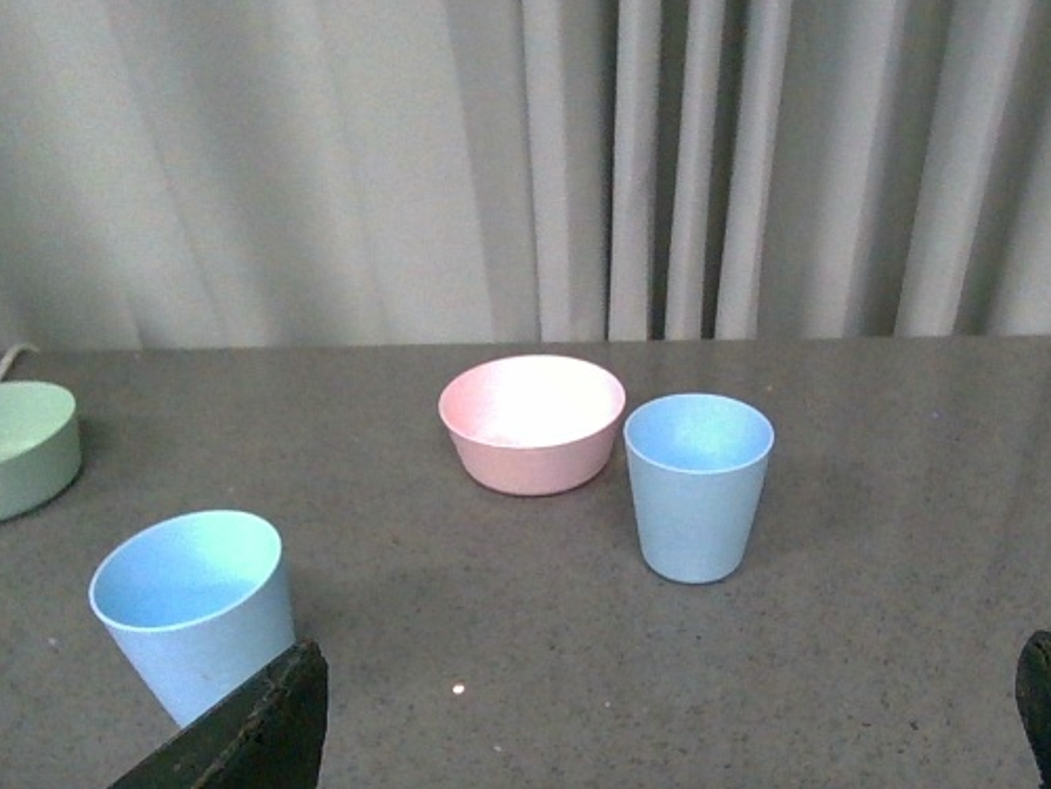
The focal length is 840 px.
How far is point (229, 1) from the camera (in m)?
0.59
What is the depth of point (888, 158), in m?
0.65
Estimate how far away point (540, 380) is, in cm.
59.5
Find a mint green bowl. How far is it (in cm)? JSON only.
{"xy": [34, 460], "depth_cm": 51.2}
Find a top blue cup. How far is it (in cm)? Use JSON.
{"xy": [699, 450], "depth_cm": 46.8}
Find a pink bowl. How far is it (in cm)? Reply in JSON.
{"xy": [531, 420], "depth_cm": 59.5}
